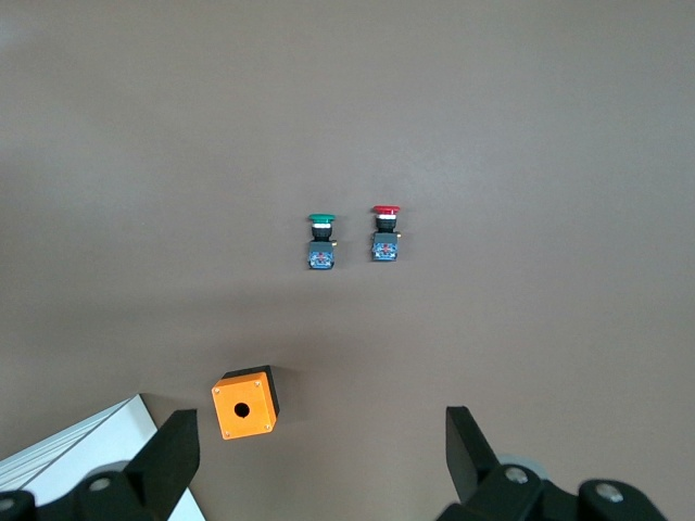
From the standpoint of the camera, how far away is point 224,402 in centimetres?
58.4

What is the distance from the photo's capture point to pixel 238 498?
0.669 meters

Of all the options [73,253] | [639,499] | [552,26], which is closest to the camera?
[639,499]

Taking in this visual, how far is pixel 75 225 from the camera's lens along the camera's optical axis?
2.067 ft

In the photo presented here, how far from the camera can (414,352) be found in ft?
2.087

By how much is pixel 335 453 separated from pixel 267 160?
0.461m

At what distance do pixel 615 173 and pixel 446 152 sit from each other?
24.5 centimetres

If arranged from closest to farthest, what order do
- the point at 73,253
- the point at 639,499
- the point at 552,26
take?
the point at 639,499, the point at 552,26, the point at 73,253

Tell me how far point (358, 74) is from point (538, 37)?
0.256 meters

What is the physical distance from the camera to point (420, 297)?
0.627 metres

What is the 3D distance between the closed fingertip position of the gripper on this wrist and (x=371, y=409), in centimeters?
51.4

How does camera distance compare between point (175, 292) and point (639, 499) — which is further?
point (175, 292)

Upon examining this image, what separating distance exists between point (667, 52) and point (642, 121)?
9.5 centimetres

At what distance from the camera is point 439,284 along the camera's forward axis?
0.625 metres

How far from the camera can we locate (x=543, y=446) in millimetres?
646

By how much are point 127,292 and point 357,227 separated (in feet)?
1.198

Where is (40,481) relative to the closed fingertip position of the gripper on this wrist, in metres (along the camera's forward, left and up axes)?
(0.273, 0.313, -0.170)

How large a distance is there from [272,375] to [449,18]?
1.902 feet

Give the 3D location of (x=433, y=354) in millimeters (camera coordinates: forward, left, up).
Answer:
(636, -127, -140)

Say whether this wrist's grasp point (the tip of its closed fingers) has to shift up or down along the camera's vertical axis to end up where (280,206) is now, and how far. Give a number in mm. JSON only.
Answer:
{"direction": "up", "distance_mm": 141}

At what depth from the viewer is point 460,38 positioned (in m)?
0.587

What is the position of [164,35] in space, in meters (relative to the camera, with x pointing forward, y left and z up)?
(0.598, 0.267, 0.326)

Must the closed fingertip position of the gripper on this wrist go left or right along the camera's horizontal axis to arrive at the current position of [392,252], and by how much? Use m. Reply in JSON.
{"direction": "right", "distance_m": 0.071}

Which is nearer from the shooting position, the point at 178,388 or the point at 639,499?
the point at 639,499

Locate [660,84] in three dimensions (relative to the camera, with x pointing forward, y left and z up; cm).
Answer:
(58.6, -43.7, 25.1)

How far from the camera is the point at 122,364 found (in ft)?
2.134

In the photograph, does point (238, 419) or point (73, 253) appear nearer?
point (238, 419)
